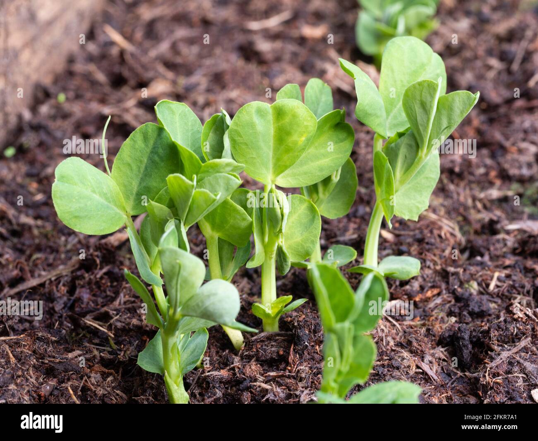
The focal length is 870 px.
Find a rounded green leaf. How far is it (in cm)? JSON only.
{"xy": [404, 74], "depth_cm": 26.4}
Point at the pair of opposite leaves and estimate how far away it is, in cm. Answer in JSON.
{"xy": [408, 122], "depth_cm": 25.9}
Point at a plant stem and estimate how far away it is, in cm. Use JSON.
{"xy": [269, 270], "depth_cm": 26.2}
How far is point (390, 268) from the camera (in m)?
0.270
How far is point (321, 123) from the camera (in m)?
0.254
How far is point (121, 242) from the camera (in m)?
0.317
